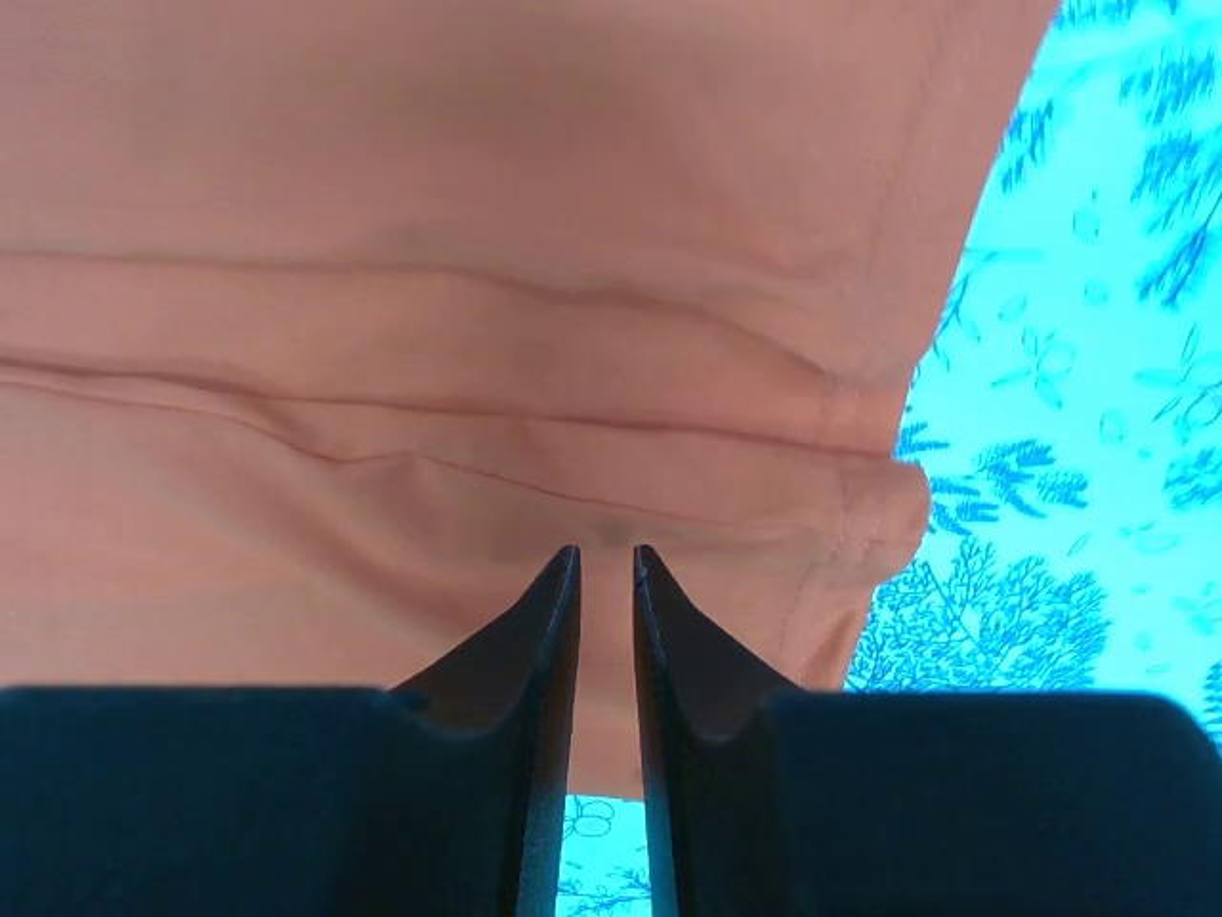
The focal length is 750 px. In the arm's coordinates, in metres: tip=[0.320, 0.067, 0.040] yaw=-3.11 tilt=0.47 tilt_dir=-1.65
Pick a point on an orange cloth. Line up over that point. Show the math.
Orange cloth: at (396, 297)
Going straight down, the gripper lands at: (600, 513)
Error right in the picture ≈ -0.040 m
Error up in the picture ≈ 0.048 m
Picture right, in the arm's axes = (cos(yaw), sin(yaw)) = (cos(-3.11), sin(-3.11)) = (-1.000, -0.032)
Picture up, in the arm's axes = (-sin(yaw), cos(yaw)) = (0.032, -1.000)
Move = error right · picture right + error up · picture up = -0.040 · (-1.000, -0.032) + 0.048 · (0.032, -1.000) = (0.042, -0.047) m
Target = tip + move = (0.320, 0.067) + (0.042, -0.047) = (0.362, 0.020) m
Length of the move = √(0.042² + (-0.047)²) = 0.063 m
Lined up before moving (within 0.02 m)? 0.063 ≥ 0.02, so no
